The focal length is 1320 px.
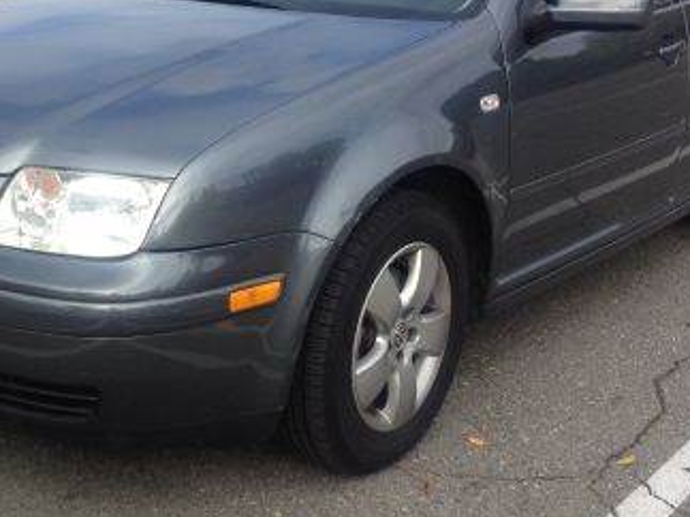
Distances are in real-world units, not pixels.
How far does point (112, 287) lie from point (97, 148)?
0.31m

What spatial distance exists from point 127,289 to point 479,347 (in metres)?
1.78

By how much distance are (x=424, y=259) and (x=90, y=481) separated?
38.1 inches

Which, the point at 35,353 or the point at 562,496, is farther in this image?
the point at 562,496

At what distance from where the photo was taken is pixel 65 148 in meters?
2.72

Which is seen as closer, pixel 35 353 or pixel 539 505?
pixel 35 353

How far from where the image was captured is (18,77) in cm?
300

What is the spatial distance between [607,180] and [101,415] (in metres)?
1.90

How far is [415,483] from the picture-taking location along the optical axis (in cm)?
328

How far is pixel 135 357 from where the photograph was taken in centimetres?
266

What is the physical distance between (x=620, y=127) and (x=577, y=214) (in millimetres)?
322

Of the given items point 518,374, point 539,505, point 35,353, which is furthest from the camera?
point 518,374

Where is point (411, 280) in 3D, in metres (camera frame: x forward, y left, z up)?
(3.27, -0.16, -0.05)

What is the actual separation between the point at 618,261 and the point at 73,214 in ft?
9.47

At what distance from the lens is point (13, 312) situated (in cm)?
263

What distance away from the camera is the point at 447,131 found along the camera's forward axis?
3.21 m

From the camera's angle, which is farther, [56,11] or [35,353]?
[56,11]

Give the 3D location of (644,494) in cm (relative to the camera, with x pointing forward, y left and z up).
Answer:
(331, -72, -57)

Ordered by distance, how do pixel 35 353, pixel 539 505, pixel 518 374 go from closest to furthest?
pixel 35 353 → pixel 539 505 → pixel 518 374

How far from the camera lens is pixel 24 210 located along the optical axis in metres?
2.69

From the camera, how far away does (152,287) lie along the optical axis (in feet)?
8.65

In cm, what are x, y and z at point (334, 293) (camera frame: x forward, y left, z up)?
(296, 2, -8)

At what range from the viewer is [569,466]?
3432 mm
